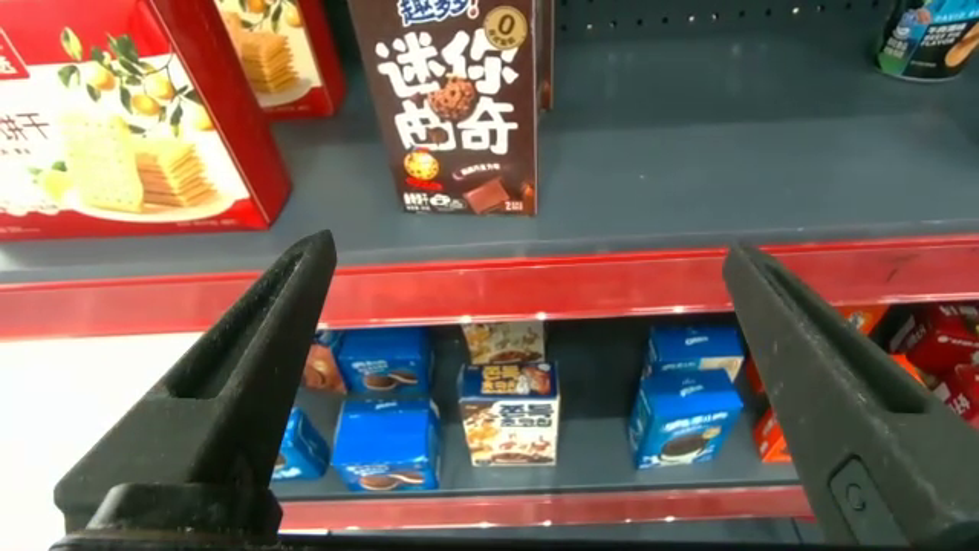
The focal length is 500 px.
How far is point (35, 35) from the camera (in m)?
0.237
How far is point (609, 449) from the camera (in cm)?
59.5
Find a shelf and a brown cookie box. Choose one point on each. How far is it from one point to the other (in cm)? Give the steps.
Shelf: at (690, 153), depth ≈ 34.8 cm
Brown cookie box: at (452, 106), depth ≈ 25.9 cm
Offset in the image plane ≈ 16.0 cm
Depth offset = 34.8 - 25.9 = 8.9 cm
Straight-line distance = √(offset in the image plane² + depth offset²) = √(16.0² + 8.9²) = 18.3 cm
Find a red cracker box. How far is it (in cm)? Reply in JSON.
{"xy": [124, 130], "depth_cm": 26.8}
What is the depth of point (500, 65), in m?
0.243
